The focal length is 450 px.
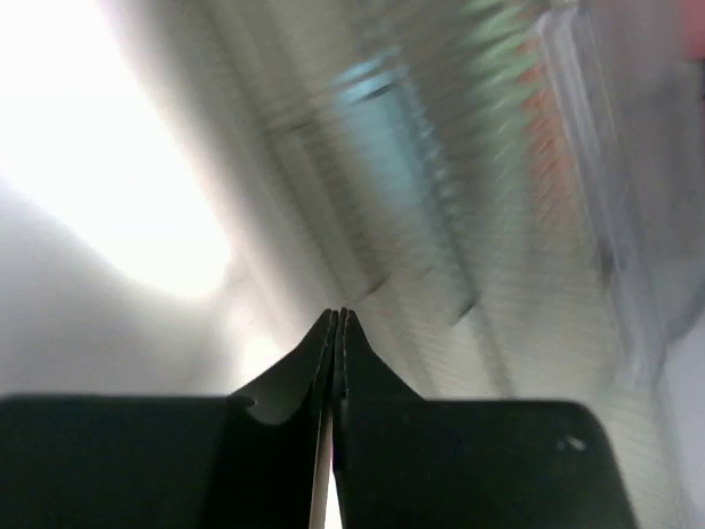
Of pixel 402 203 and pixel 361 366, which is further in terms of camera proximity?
pixel 402 203

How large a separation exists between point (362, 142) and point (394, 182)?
0.028 meters

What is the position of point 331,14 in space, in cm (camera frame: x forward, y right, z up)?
(21.4, -1.0, 12.0)

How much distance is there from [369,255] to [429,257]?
3.8 centimetres

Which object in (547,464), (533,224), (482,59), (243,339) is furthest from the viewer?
(533,224)

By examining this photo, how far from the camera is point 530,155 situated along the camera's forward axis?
24.7cm

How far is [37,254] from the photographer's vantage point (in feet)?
0.562

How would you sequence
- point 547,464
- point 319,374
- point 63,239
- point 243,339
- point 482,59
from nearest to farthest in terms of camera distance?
point 547,464
point 319,374
point 63,239
point 243,339
point 482,59

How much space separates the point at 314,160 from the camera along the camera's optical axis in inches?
8.72

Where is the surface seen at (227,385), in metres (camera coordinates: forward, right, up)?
(0.212, -0.059, -0.057)

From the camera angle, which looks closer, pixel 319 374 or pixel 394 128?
pixel 319 374

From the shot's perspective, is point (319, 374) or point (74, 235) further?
point (74, 235)

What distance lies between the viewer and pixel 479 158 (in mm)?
250

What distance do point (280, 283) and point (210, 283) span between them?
33 mm

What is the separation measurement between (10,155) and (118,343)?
0.266 ft

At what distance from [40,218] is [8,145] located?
0.028m

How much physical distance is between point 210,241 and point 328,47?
109mm

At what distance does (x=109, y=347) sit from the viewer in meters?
0.186

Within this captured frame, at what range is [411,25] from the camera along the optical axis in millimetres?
229

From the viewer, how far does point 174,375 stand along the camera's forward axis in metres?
0.199

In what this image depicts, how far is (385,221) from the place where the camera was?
242mm

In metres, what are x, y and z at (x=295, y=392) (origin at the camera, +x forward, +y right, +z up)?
(0.080, -0.010, -0.023)

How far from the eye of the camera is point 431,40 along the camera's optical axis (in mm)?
232
